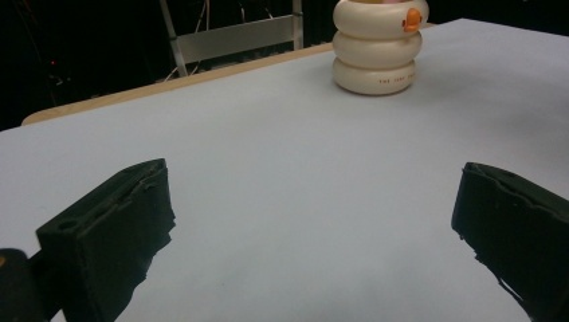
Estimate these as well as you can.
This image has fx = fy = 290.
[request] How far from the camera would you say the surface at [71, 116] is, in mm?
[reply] About 357 mm from the camera.
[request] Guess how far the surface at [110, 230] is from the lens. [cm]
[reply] 6.4 cm or so.
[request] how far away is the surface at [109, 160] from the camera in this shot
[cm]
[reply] That's 27.8 cm.
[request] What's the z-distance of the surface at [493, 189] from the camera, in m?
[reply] About 0.076 m from the camera.
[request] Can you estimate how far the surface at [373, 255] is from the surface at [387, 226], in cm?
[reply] My estimate is 2.6 cm.
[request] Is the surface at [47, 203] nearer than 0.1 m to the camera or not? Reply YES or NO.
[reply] NO
